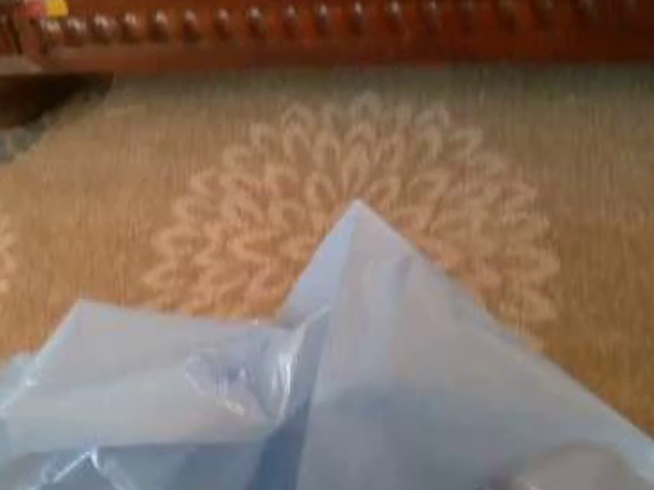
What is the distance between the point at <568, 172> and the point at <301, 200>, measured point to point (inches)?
11.9 inches

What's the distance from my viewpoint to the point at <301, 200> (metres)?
0.693 metres

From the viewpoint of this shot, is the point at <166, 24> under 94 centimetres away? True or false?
true

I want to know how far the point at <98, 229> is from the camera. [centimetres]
71.4 centimetres

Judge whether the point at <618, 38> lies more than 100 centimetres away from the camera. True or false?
false

